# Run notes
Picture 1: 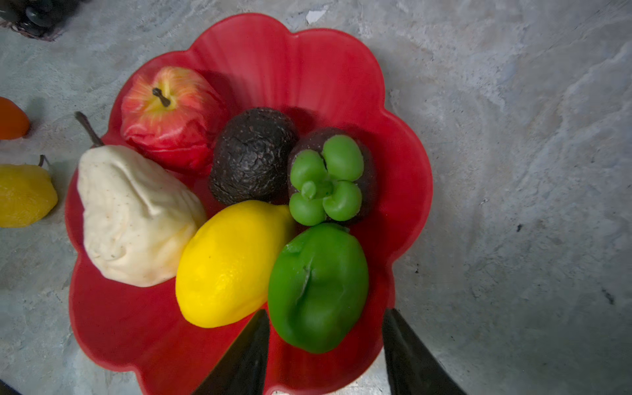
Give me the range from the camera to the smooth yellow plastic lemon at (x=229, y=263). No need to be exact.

It's about 12 cm away.

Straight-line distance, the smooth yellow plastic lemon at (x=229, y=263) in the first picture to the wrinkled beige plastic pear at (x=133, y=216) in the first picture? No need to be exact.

Roughly 6 cm.

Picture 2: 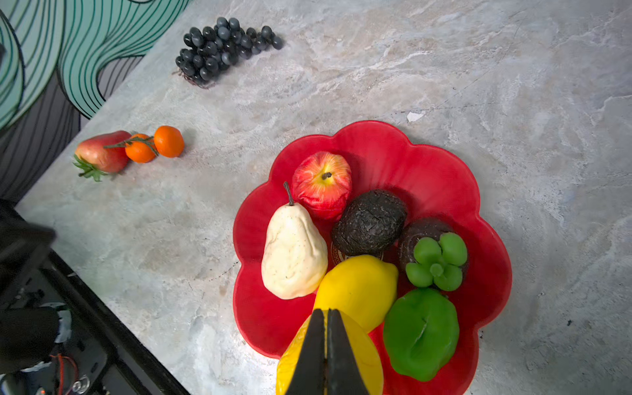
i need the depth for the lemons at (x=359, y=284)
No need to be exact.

Looks like 19 cm.

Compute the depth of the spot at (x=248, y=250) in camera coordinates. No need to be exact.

It's 23 cm away.

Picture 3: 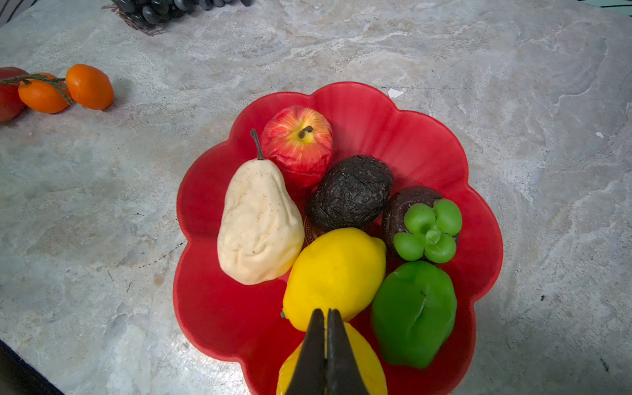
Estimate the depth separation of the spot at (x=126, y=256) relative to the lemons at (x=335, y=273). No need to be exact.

Around 6 cm deeper.

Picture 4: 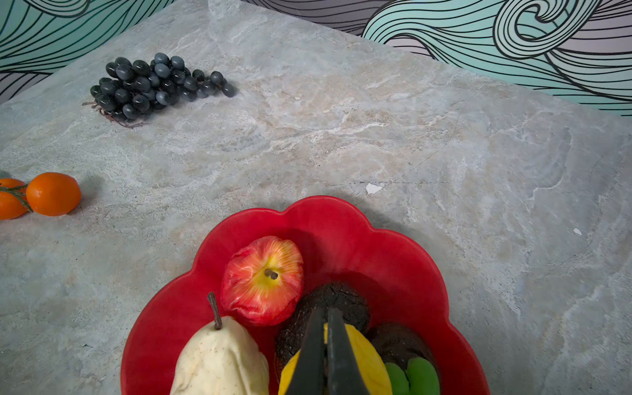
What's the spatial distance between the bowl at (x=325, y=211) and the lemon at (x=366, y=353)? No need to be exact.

Close to 12 cm.

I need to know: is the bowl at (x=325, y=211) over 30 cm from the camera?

No

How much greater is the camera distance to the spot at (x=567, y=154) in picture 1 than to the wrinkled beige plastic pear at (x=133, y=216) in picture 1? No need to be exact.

Around 4 cm, I think.

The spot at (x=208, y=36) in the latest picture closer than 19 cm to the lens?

No

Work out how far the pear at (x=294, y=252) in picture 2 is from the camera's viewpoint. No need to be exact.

I'd say 19 cm.

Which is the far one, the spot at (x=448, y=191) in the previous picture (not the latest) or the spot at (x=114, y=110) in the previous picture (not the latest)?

I think the spot at (x=114, y=110) in the previous picture (not the latest).

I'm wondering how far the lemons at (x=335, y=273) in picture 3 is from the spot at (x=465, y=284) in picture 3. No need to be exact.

Roughly 10 cm in a straight line.

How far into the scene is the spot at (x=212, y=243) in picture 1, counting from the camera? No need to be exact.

Close to 13 cm.

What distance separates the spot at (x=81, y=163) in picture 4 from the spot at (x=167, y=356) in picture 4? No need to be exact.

Approximately 28 cm.

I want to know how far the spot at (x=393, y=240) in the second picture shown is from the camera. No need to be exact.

That's 21 cm.

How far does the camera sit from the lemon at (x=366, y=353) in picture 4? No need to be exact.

The camera is 11 cm from the lemon at (x=366, y=353) in picture 4.

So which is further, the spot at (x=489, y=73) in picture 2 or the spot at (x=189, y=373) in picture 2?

My answer is the spot at (x=489, y=73) in picture 2.

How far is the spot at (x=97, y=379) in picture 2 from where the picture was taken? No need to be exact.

I'd estimate 25 cm.

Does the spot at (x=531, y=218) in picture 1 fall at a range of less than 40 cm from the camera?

Yes

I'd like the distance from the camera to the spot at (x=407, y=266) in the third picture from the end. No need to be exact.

19 cm or so.

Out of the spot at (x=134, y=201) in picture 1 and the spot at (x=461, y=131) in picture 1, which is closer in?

The spot at (x=134, y=201) in picture 1 is closest.

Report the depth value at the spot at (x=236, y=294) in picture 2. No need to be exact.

It's roughly 21 cm from the lens.

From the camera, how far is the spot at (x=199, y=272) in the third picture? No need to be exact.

It's about 17 cm away.

